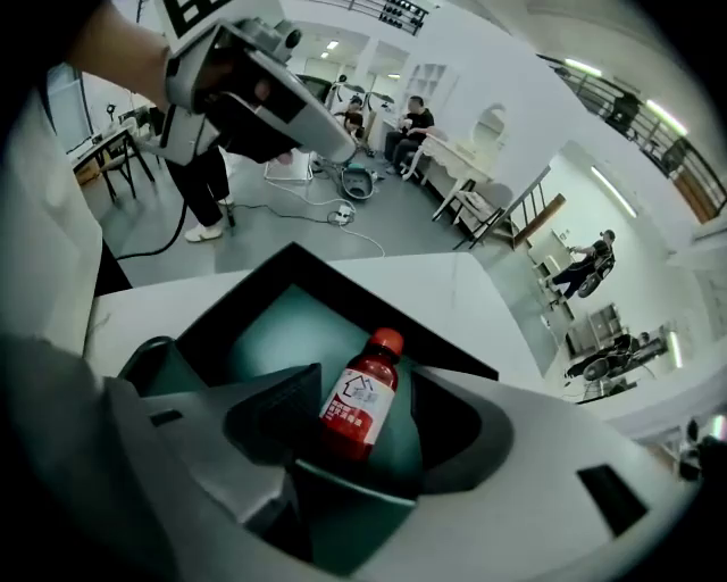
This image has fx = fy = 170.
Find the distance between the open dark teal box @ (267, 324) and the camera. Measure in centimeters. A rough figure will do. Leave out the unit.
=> 16
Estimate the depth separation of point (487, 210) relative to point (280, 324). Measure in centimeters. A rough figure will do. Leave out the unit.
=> 131
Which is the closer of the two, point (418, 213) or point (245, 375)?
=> point (245, 375)
